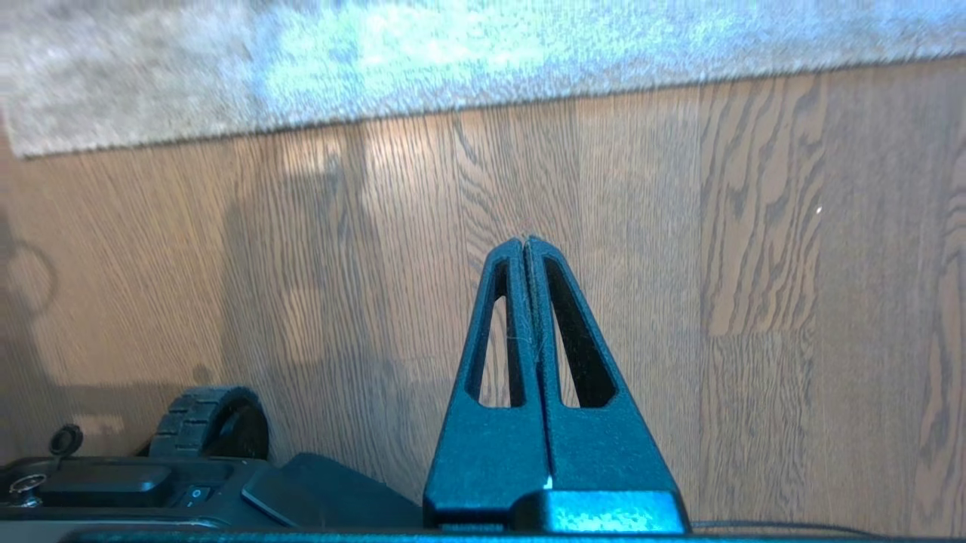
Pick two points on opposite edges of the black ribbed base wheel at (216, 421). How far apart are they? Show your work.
True span ~ 11.2 cm
Edge pixels: (161, 420), (266, 423)
Span in the image = sqrt((266 - 161)**2 + (423 - 420)**2) = 105 px
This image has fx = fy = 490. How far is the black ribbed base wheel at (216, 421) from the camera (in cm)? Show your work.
Depth = focal length * true span / span in the image = 490 * 11.2 / 105 = 52.3 cm
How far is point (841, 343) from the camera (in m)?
0.533
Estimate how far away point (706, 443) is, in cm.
56.2
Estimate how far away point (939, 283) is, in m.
0.519
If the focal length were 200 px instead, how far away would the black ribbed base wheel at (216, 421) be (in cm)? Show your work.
Depth = focal length * true span / span in the image = 200 * 11.2 / 105 = 21.3 cm
